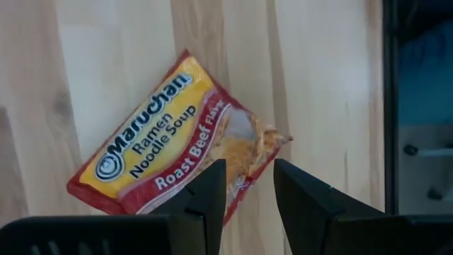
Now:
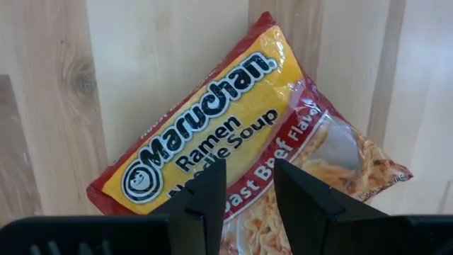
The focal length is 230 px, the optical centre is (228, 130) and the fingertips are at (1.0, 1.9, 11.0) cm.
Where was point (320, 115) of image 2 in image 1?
[224, 105]
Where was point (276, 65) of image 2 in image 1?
[192, 79]
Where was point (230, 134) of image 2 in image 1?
[167, 125]
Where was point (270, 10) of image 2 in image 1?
[188, 48]
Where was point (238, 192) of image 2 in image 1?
[179, 167]
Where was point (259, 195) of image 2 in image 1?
[195, 169]
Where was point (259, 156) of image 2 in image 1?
[190, 140]
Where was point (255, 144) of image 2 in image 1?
[186, 131]
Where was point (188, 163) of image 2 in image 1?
[141, 148]
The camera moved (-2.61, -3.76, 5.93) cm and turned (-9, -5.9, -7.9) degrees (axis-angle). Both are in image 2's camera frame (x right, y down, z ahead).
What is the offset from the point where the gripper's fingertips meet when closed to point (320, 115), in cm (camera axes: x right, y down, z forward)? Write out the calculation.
In image 1: (224, 105)
Lens distortion: small
Corrected for the turn = (224, 105) rotated by (9, 5.9, 7.9) degrees = (254, 69)
Disparity in x = 254 − 320 = -66 px
Pixels from centre = 254 − 228 = 26 px
Depth = (focal length × move right − pixels from centre × move ahead) / disparity = (230 × (-2.61) − 26 × 5.93) / (-66) = (-600.3 − 154.18) / (-66) = -754.48 / (-66) = 11.4 cm
Right of the camera = (x − centre x) × depth / focal length = (320 − 228) × 11.4 / 230 = 4.6 cm
Down from the camera = (y − centre y) × depth / focal length = (115 − 130) × 11.4 / 230 = -0.7 cm
Offset = (right, down, depth) − fingertips = (4.6, -0.7, 11.4) − (1.0, 1.9, 11.0) = (3.6, -2.6, 0.4) cm
Between the fingers? no
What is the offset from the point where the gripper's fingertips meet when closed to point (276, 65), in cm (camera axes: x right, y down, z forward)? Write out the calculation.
In image 1: (192, 79)
Lens distortion: small
Corrected for the turn = (192, 79) rotated by (9, 5.9, 7.9) degrees = (225, 37)
Disparity in x = 225 − 276 = -51 px
Pixels from centre = 225 − 228 = -3 px
Depth = (focal length × move right − pixels from centre × move ahead) / disparity = (230 × (-2.61) − (-3) × 5.93) / (-51) = (-600.3 − (-17.79)) / (-51) = -582.51 / (-51) = 11.4 cm
Right of the camera = (x − centre x) × depth / focal length = (276 − 228) × 11.4 / 230 = 2.4 cm
Down from the camera = (y − centre y) × depth / focal length = (65 − 130) × 11.4 / 230 = -3.2 cm
Offset = (right, down, depth) − fingertips = (2.4, -3.2, 11.4) − (1.0, 1.9, 11.0) = (1.4, -5.1, 0.4) cm
Between the fingers? no
